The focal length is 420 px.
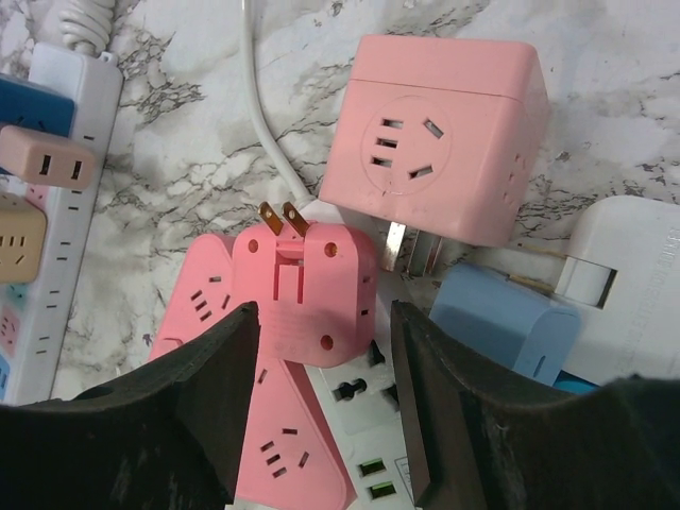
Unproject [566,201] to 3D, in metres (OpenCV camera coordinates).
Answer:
(0.087, -0.022, 0.161)

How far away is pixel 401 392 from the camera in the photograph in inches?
4.90

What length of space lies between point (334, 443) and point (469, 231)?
0.377ft

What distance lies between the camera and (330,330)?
0.524ft

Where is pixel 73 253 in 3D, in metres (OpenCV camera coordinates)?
(-0.215, -0.004, 0.329)

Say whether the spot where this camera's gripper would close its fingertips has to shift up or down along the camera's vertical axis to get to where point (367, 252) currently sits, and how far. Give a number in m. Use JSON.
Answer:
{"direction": "up", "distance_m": 0.022}

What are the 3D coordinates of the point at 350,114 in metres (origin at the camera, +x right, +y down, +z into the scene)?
(0.002, -0.049, 0.142)

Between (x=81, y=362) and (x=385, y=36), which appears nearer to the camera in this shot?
(x=385, y=36)

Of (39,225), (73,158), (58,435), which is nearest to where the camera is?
(58,435)

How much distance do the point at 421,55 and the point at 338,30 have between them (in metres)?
0.105

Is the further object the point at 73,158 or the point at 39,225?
the point at 39,225

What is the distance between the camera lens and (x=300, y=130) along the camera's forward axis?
0.740 ft

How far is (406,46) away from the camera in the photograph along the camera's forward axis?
0.431ft

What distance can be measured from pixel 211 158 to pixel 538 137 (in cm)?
19.0

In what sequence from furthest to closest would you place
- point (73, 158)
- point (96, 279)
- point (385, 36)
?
point (96, 279) → point (73, 158) → point (385, 36)

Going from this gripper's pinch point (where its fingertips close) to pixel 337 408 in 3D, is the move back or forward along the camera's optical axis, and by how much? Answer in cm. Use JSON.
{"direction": "forward", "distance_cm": 2.8}

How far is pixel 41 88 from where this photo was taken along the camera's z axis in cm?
28.2

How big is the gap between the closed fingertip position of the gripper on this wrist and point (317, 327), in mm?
17

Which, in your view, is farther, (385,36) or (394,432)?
(394,432)

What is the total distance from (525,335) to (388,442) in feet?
0.236

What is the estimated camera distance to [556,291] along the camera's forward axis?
0.491 feet

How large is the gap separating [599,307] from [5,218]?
35.1 centimetres

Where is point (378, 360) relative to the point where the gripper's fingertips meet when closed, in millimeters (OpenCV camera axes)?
(20, 22, 19)

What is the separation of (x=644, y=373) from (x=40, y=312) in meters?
0.389

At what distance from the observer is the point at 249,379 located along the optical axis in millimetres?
132

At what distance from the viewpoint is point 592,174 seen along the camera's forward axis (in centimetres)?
15.6

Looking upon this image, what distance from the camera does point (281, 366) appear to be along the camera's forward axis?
0.637 ft
